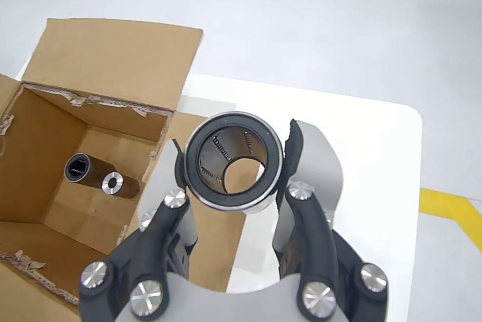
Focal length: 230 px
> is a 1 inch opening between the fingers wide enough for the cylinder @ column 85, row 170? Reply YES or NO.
NO
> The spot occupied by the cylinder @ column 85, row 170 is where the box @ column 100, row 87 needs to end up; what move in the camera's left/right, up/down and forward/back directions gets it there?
2.4 inches to the left, 4.9 inches down, 2.2 inches forward
